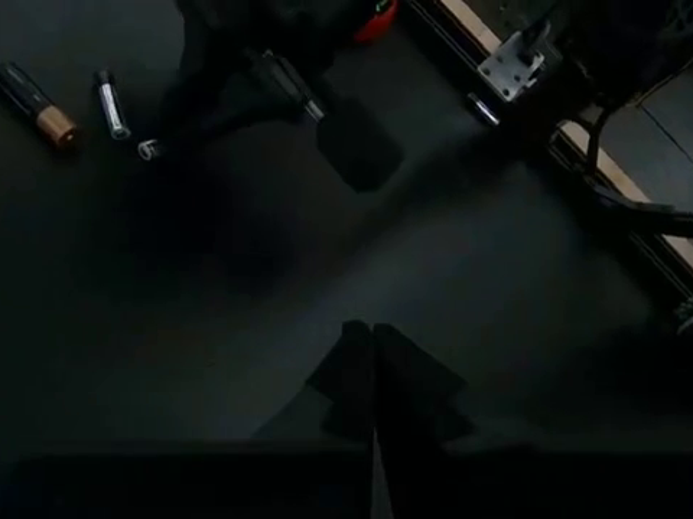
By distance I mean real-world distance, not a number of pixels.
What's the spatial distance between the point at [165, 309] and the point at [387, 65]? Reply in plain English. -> They're about 331 mm apart.
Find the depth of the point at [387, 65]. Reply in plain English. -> About 447 mm.
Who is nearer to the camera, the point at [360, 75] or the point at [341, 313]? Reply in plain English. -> The closer one is the point at [341, 313].
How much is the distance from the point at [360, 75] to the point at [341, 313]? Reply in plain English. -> Looks like 235 mm.
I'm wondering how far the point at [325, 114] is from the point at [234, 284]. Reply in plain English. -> About 103 mm apart.
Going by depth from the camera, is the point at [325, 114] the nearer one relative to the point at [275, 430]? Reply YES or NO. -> NO.
